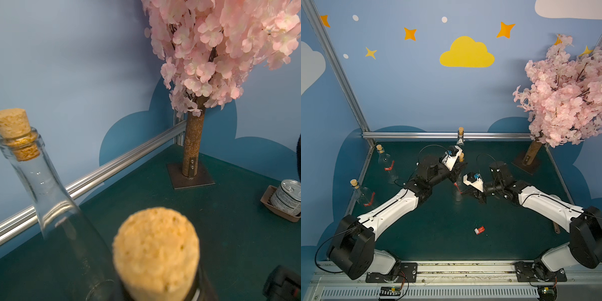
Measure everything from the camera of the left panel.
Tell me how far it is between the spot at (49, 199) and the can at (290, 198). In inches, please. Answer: roughly 20.6 inches
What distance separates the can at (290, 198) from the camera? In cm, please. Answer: Roughly 40.6 centimetres.
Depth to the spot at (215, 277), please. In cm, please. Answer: Depth: 32.2 centimetres.
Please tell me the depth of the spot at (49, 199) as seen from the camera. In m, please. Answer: Maybe 0.164 metres.
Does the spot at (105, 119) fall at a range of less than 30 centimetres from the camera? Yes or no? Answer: No.
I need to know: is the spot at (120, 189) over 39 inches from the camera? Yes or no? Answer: No.
